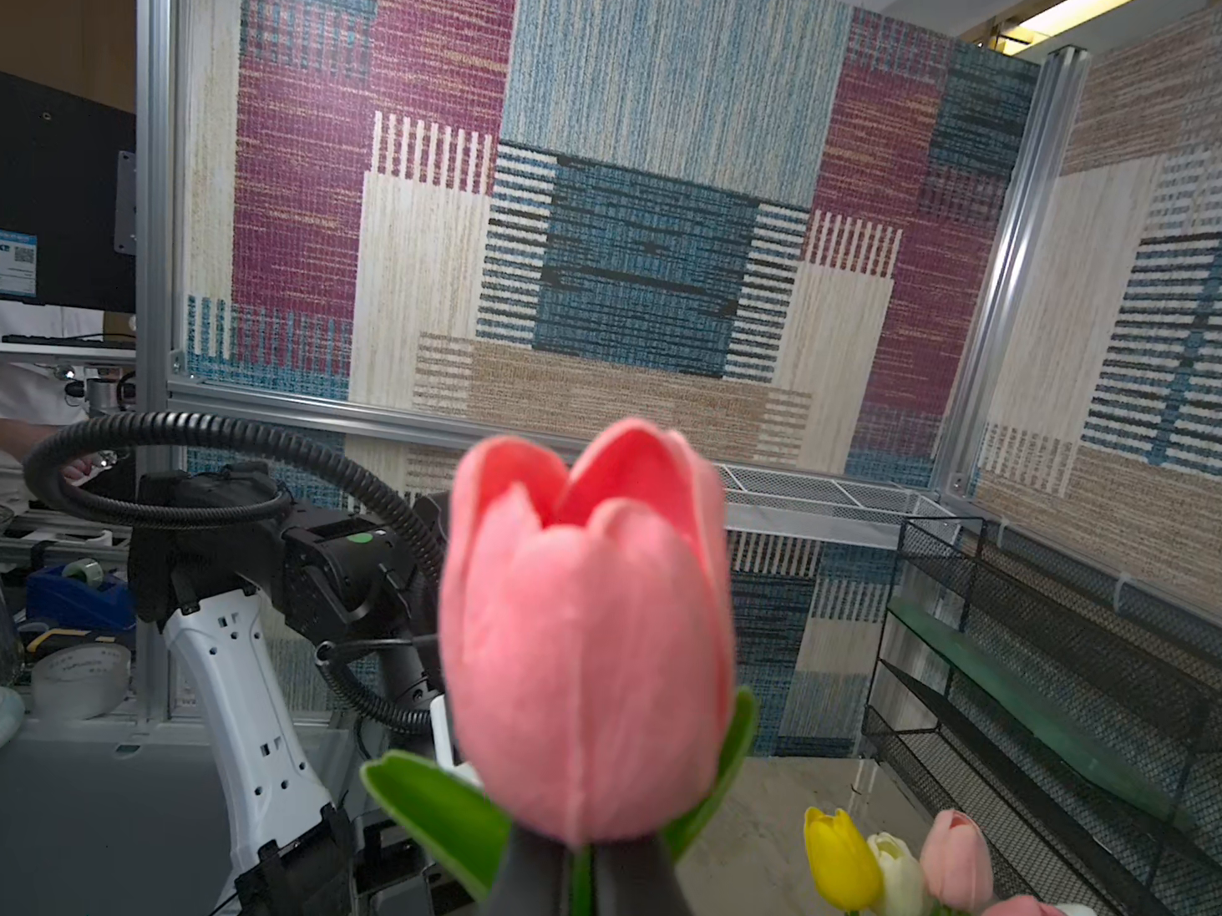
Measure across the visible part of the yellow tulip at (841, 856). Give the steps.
Physical size ≈ 3.3 cm
Edges: (811, 869), (868, 846)
Apparent size = √((868 − 811)² + (869 − 846)²) = 61 px
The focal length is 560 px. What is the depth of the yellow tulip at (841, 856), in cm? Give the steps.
Distance from the camera = focal length × physical size / apparent size = 560 × 3.3 / 61 = 30.3 cm
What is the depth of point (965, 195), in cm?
74.4
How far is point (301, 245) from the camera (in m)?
0.636
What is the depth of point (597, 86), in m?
0.647
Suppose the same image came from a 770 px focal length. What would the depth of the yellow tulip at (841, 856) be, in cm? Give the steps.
Distance from the camera = focal length × physical size / apparent size = 770 × 3.3 / 61 = 41.7 cm
